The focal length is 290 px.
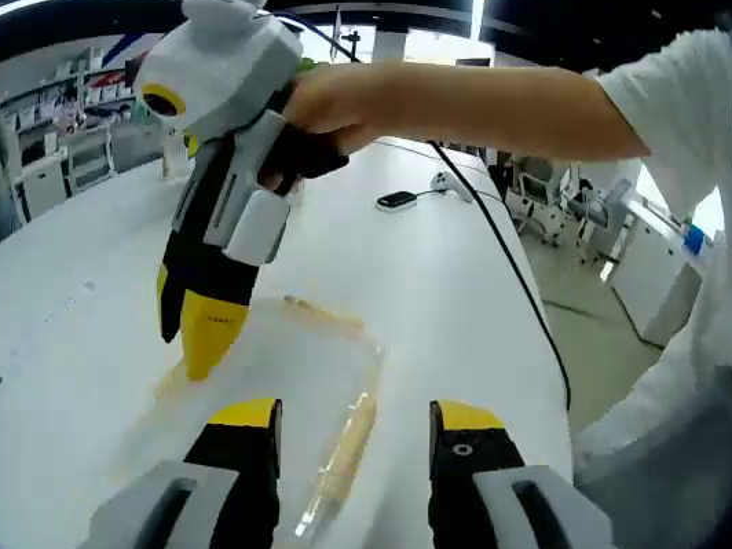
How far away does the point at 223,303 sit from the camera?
0.383ft

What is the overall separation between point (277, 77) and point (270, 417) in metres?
0.144

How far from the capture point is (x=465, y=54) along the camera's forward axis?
12.428 ft

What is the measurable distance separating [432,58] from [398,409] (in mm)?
5616

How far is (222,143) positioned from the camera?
139 mm

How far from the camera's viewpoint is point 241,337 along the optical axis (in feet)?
0.886

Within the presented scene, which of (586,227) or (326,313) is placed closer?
(326,313)

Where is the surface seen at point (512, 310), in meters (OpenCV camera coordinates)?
(0.199, 0.049, 0.357)

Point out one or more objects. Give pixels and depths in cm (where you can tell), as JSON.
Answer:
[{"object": "cable", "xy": [425, 193]}, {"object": "clear plastic food container", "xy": [293, 394]}, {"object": "white worktop", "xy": [46, 325]}, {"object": "yellow latch", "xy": [348, 442], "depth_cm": 19.8}]

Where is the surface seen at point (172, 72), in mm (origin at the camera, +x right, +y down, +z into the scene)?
(-82, -86, 80)

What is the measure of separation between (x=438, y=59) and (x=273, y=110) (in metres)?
5.572

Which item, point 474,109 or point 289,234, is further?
point 289,234

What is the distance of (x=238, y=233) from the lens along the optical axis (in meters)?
0.108

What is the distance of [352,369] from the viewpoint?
25.9cm

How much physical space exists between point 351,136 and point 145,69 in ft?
0.412

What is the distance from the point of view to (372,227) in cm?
50.9

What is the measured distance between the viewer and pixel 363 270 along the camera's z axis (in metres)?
0.397

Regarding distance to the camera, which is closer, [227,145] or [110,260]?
[227,145]
